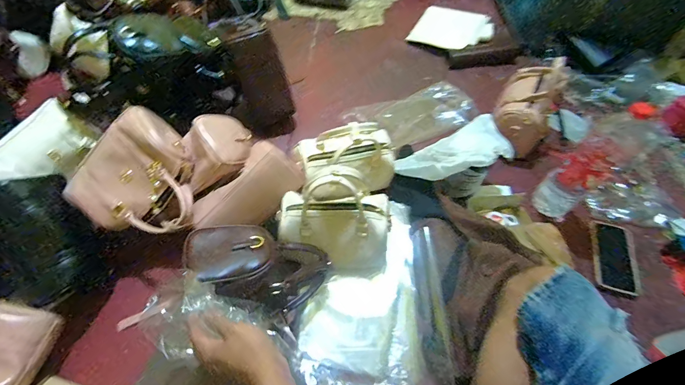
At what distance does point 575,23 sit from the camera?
1208mm

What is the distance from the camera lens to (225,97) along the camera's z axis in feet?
3.056

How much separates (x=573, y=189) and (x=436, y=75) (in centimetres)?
61.9

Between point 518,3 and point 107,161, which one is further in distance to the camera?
point 518,3

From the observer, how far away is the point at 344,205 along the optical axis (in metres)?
0.633

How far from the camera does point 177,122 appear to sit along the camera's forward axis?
2.999ft

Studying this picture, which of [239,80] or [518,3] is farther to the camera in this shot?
[518,3]

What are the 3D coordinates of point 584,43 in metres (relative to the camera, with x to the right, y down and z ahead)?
(0.884, -0.544, 1.245)

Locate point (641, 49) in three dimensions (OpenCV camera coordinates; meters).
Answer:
(1.035, -0.495, 1.181)

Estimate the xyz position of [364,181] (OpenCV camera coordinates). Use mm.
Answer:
(51, -24, 780)

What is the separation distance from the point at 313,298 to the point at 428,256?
0.839 ft

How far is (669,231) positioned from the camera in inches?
33.15

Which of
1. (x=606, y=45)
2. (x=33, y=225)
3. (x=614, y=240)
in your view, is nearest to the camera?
(x=33, y=225)

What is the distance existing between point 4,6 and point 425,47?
132.9cm

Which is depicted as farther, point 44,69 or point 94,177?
point 44,69

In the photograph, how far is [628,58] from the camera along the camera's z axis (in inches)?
48.49

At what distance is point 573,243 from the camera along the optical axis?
830 millimetres

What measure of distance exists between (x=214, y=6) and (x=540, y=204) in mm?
1180

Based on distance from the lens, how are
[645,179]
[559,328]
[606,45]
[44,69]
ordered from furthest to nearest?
[606,45]
[44,69]
[645,179]
[559,328]

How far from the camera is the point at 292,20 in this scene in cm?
134.8

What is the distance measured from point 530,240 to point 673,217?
1.559ft

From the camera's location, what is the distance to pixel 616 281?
2.540 feet

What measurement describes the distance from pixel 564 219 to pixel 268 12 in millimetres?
1269
